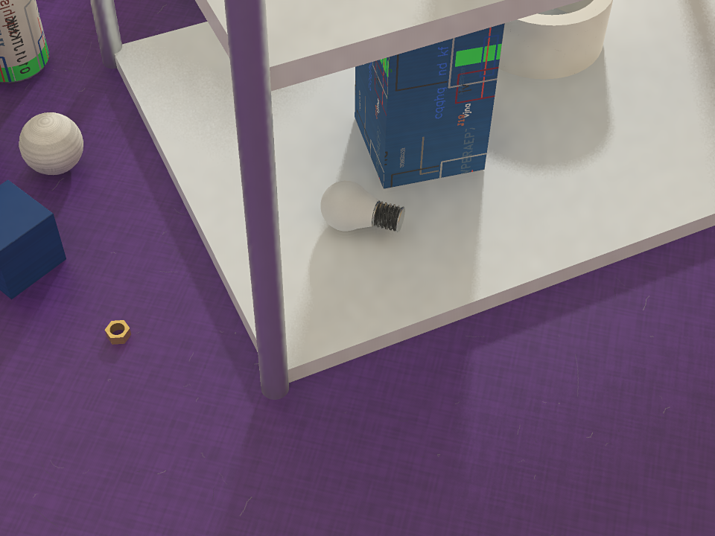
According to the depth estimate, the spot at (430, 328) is 686 millimeters from the camera.
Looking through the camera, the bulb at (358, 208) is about 699 millimeters away.
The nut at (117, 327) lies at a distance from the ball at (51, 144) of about 139 millimeters.
